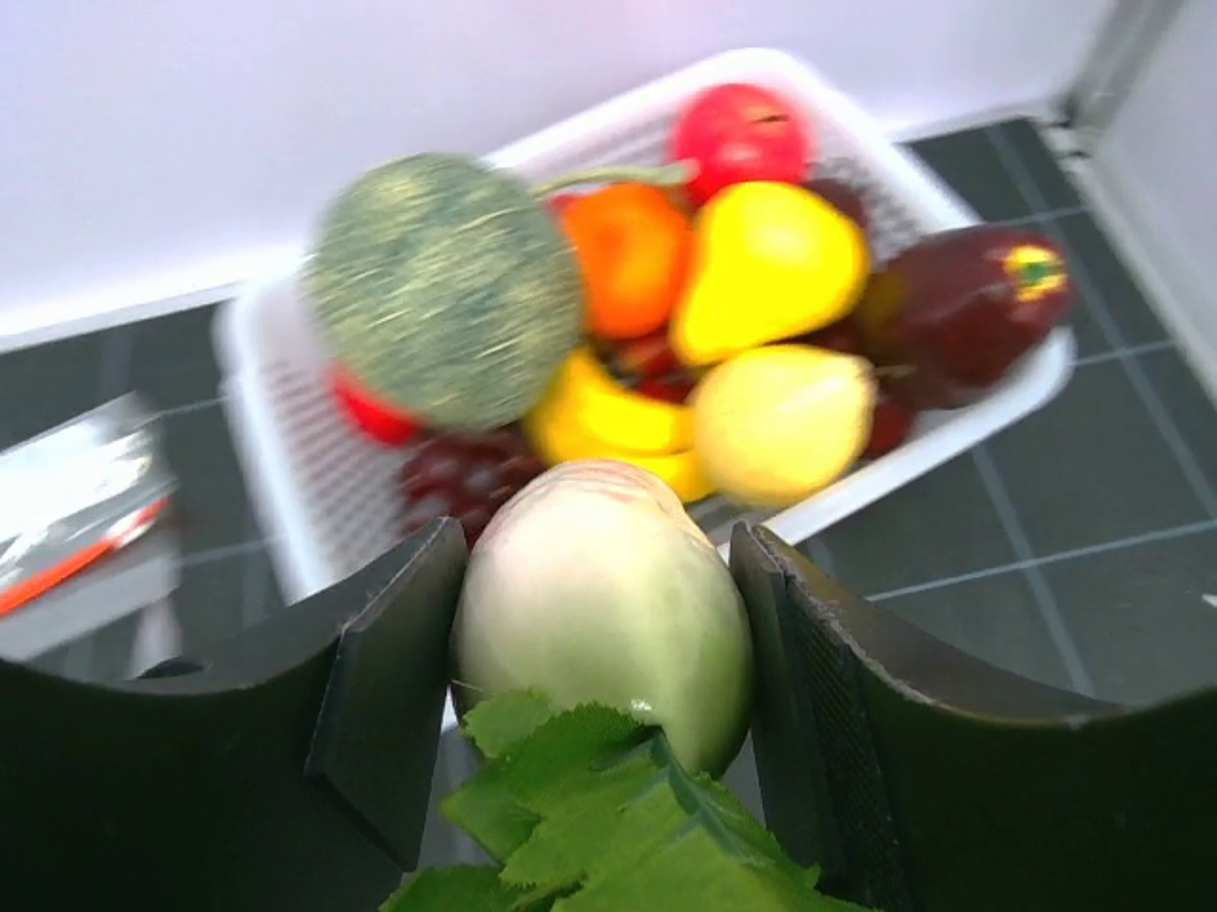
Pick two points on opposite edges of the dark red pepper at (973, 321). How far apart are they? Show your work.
Actual size ≈ 6.3 cm
Endpoints: (906, 248), (1011, 363)
Apparent size = √((1011 − 906)² + (363 − 248)²) = 156 px
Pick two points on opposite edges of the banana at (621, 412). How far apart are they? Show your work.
Actual size ≈ 2.9 cm
Endpoints: (604, 442), (634, 391)
Apparent size = √((634 − 604)² + (442 − 391)²) = 59 px
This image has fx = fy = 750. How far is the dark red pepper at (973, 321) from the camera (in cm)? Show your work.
Depth = focal length × actual size / apparent size = 750 × 6.3 / 156 = 30.3 cm
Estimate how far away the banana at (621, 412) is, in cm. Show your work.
Depth = focal length × actual size / apparent size = 750 × 2.9 / 59 = 36.9 cm
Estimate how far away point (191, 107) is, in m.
0.416
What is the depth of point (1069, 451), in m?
0.411
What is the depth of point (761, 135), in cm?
39.8
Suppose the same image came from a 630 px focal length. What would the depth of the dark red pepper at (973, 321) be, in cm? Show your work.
Depth = focal length × actual size / apparent size = 630 × 6.3 / 156 = 25.4 cm
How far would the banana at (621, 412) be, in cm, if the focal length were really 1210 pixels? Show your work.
Depth = focal length × actual size / apparent size = 1210 × 2.9 / 59 = 59.5 cm
